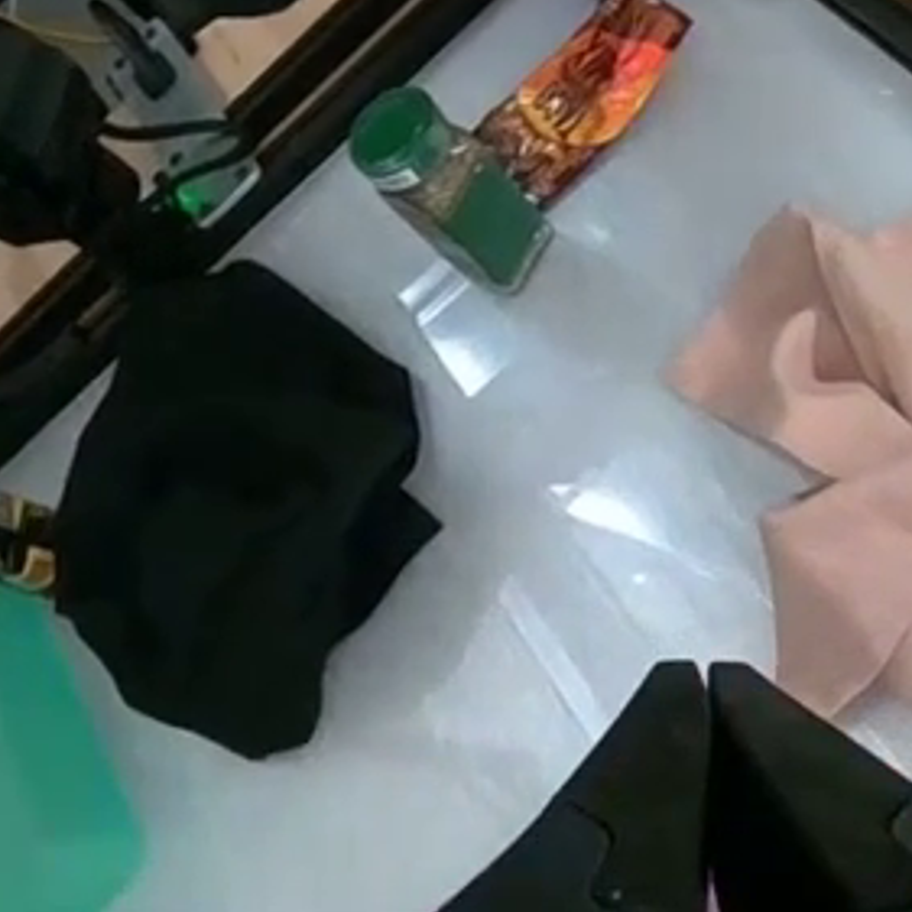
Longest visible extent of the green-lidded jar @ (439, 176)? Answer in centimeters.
10.9

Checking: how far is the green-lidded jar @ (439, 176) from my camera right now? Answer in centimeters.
46.2

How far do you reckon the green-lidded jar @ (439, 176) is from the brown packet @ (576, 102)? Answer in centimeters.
12.1

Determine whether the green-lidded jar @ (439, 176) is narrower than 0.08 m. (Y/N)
Y

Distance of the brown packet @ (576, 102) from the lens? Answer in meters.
0.546

